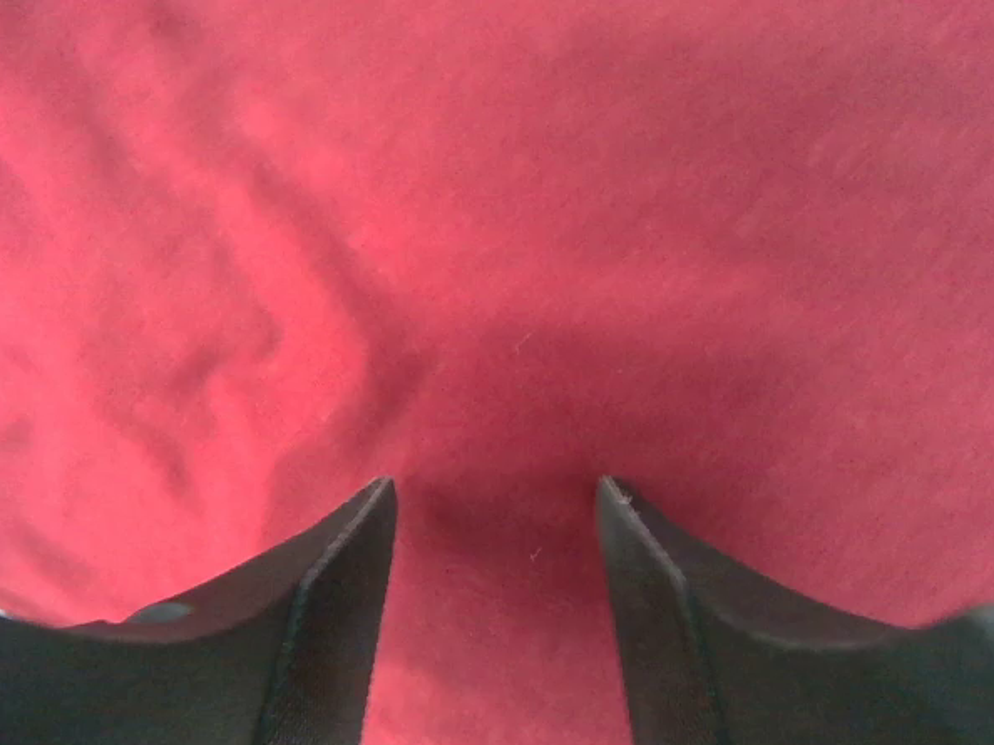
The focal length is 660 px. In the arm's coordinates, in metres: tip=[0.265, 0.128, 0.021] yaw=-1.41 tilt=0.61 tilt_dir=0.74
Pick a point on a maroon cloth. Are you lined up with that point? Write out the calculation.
Maroon cloth: pixel (492, 255)
Spot straight below the gripper: (509, 478)
Offset right in the picture ≈ -0.004 m
Offset up in the picture ≈ 0.052 m
Picture right, in the arm's axes = (cos(yaw), sin(yaw)) = (cos(-1.41), sin(-1.41)) = (0.160, -0.987)
Picture up, in the arm's axes = (-sin(yaw), cos(yaw)) = (0.987, 0.160)
Move = offset right × picture right + offset up × picture up = -0.004 × (0.160, -0.987) + 0.052 × (0.987, 0.160) = (0.051, 0.012) m
Target = tip + move = (0.265, 0.128) + (0.051, 0.012) = (0.316, 0.140) m
Distance to move = √(0.051² + 0.012²) = 0.052 m
Lined up (within 0.02 m)? 0.052 ≥ 0.02, so no
